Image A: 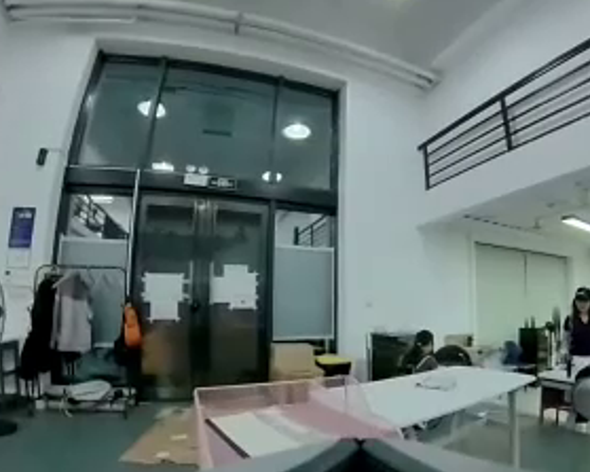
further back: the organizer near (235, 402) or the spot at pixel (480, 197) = spot at pixel (480, 197)
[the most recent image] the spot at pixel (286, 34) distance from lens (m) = 4.07
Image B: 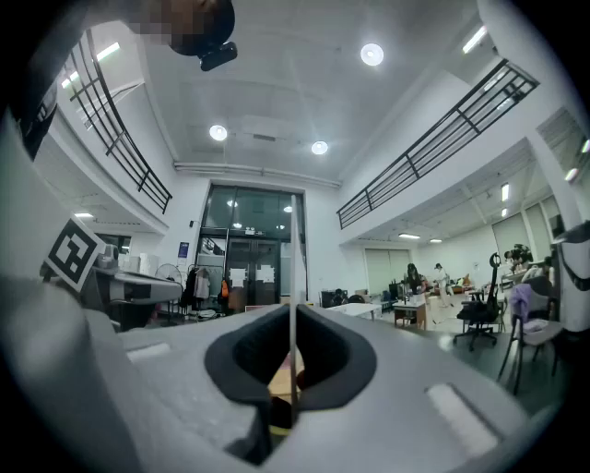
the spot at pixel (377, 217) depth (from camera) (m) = 3.19
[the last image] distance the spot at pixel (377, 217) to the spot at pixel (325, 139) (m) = 2.91
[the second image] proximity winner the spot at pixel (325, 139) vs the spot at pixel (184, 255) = spot at pixel (184, 255)
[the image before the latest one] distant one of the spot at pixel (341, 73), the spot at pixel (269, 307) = spot at pixel (341, 73)
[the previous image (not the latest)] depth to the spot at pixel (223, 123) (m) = 4.25
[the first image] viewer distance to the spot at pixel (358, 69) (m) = 4.60
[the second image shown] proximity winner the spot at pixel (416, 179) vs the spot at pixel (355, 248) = spot at pixel (416, 179)
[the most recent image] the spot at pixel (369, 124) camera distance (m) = 3.16
